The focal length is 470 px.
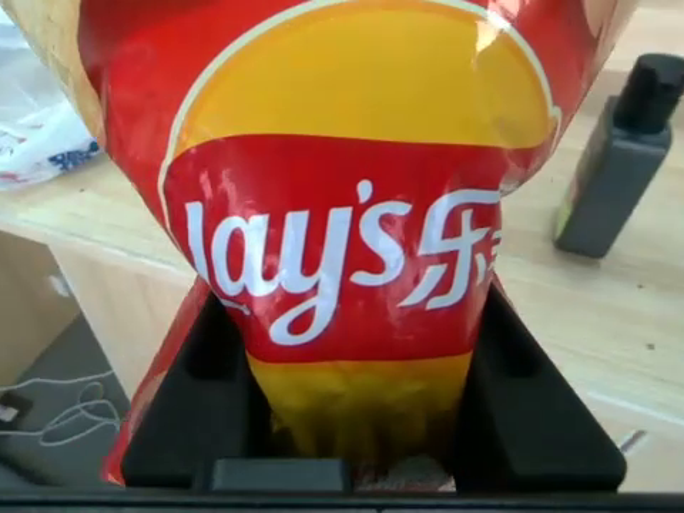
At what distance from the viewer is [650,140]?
0.293 meters

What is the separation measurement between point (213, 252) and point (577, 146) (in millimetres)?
454

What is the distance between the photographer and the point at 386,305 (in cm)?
7.2

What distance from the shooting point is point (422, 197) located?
67 mm

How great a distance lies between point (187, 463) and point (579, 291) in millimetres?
321

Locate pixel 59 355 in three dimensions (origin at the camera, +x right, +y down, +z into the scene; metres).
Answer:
(-0.840, 0.295, 1.332)

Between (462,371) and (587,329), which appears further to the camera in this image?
(587,329)

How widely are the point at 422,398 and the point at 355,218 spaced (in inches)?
1.39

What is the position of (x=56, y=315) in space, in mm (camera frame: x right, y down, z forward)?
(-830, 172, 1302)

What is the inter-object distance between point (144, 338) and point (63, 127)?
201mm

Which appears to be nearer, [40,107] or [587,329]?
[587,329]

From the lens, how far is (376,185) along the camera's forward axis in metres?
0.065

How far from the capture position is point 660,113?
290 millimetres

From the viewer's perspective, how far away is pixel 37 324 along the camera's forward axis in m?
1.256

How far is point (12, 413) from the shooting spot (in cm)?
123.7

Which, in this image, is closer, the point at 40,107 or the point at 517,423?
the point at 517,423

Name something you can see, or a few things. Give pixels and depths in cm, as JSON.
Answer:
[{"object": "dark bottle", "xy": [622, 157], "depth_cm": 29.7}]

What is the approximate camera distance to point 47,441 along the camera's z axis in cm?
119.6
